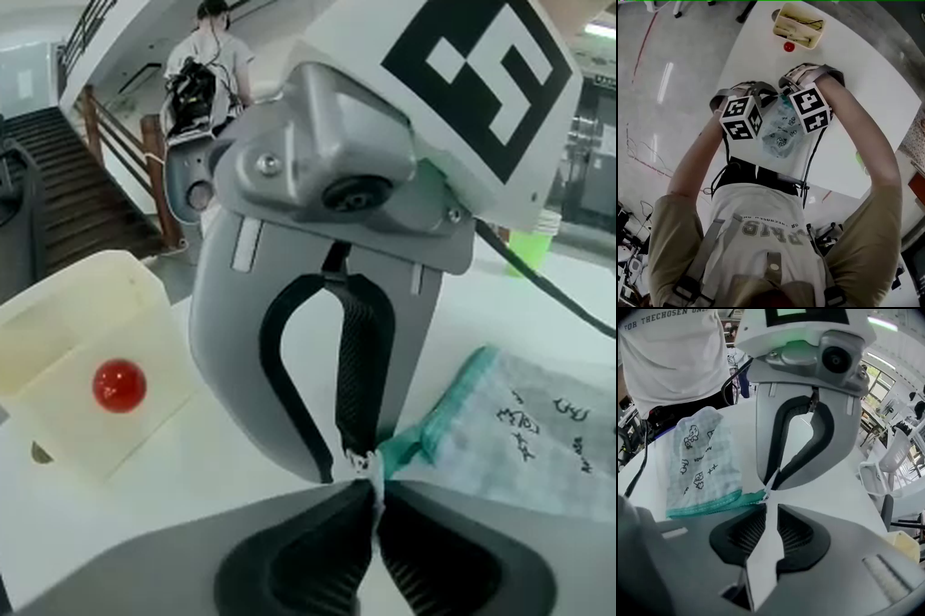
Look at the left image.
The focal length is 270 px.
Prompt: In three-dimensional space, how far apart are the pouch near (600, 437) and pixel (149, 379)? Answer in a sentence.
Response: In the real scene, the pouch near (600, 437) and pixel (149, 379) are separated by 28.1 centimetres, point to point.

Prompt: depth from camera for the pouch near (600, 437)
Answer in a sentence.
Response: The picture puts the pouch near (600, 437) at a depth of 8.8 centimetres.

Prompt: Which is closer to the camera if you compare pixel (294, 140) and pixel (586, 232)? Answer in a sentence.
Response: Of pixel (294, 140) and pixel (586, 232), the camera is closer to pixel (294, 140).

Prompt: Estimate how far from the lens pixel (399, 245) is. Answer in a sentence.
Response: Pixel (399, 245) has a depth from the camera of 10.8 centimetres.

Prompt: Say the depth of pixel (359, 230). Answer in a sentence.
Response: Looking through the camera, pixel (359, 230) is about 10.4 centimetres away.

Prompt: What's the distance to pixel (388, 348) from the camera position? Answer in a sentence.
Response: The distance between the lens and pixel (388, 348) is 11.6 centimetres.

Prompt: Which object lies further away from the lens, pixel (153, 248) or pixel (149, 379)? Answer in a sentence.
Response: From the camera's viewpoint, the farther of pixel (153, 248) and pixel (149, 379) is pixel (153, 248).

